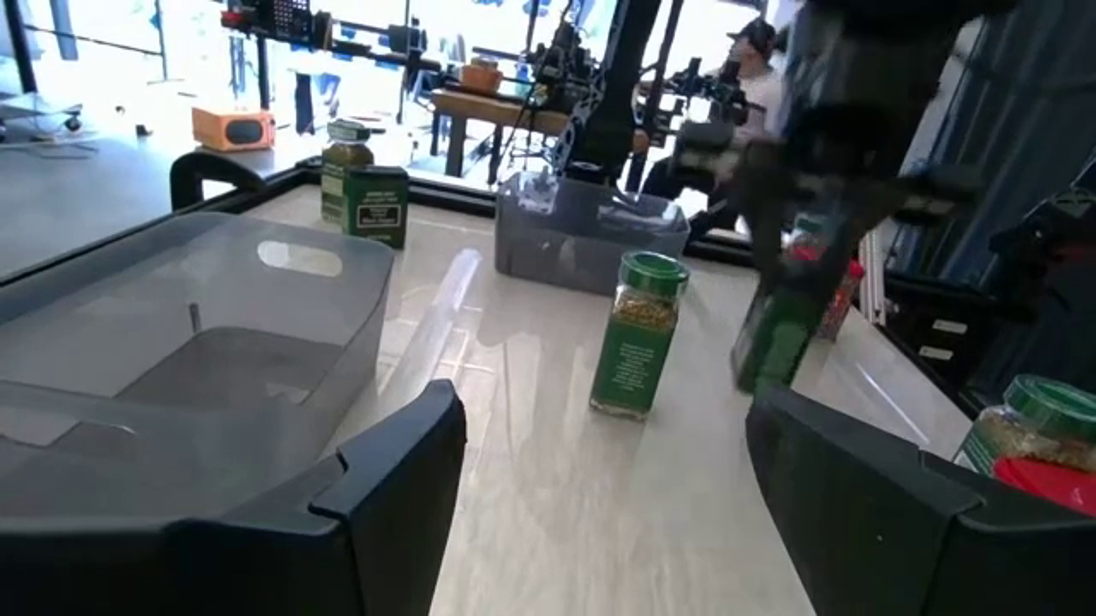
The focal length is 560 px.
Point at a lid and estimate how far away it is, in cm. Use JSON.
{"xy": [653, 272], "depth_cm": 37.7}
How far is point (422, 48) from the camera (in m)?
3.001
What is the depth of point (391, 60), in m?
2.970
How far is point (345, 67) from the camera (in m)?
3.079
